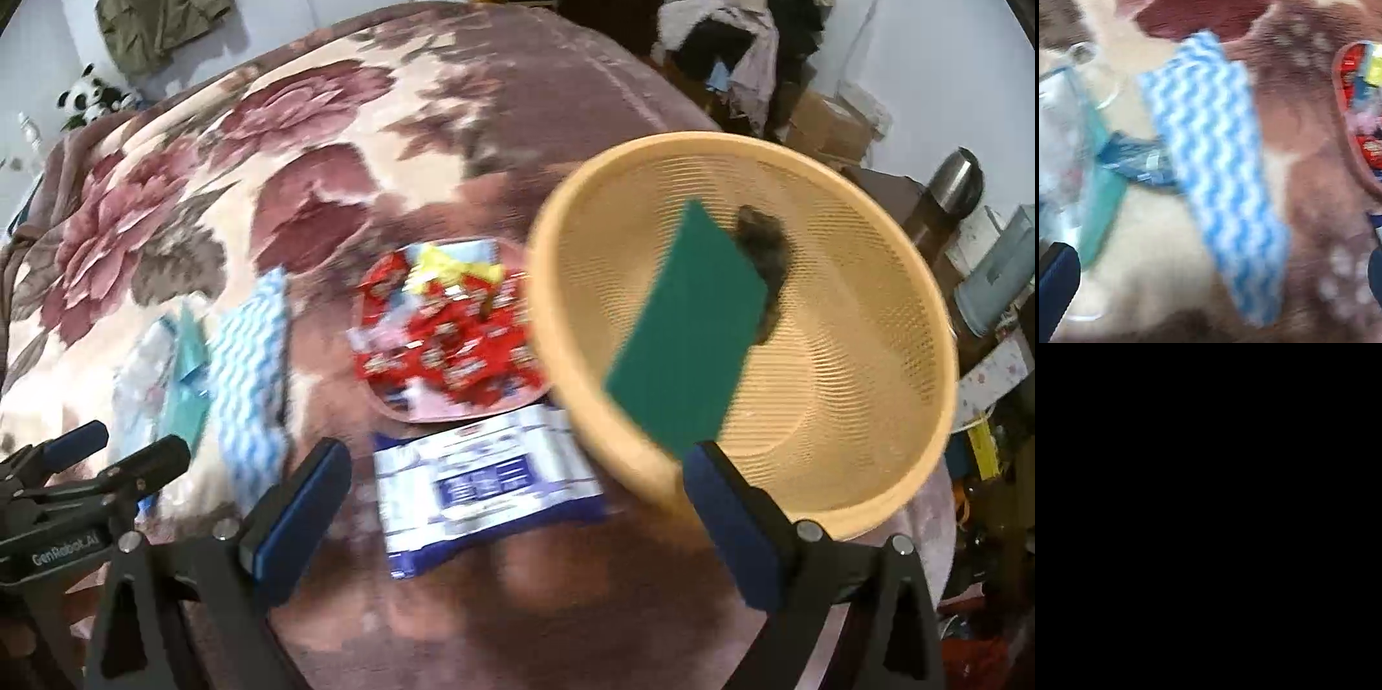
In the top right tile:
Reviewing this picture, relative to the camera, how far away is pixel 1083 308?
0.676 ft

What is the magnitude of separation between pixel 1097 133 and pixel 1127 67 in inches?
3.09

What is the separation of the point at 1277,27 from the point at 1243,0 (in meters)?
0.05

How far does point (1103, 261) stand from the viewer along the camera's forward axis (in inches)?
8.53

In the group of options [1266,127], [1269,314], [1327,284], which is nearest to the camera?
[1269,314]

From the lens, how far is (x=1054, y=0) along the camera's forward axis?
314 mm

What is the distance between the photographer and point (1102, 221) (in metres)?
0.21

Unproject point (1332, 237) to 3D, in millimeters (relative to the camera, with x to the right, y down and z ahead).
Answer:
(82, 46, 223)

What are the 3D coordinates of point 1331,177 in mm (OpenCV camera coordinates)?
(87, 5, 239)

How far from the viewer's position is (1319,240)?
222mm

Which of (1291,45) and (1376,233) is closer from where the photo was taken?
(1376,233)

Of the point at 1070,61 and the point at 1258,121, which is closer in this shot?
the point at 1258,121

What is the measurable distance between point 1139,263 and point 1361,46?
0.24m

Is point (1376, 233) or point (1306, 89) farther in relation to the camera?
point (1306, 89)

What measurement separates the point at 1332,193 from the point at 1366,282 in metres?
0.07

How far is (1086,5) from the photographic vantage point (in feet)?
1.02

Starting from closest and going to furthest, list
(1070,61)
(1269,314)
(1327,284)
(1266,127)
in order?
(1269,314), (1327,284), (1266,127), (1070,61)

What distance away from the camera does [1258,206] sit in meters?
0.19

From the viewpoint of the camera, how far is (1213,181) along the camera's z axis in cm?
19.7

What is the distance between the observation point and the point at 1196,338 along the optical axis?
0.634 feet

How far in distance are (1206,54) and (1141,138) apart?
0.08 metres

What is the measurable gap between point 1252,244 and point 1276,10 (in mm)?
232

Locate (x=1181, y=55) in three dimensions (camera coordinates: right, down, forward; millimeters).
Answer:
(-23, -88, 252)
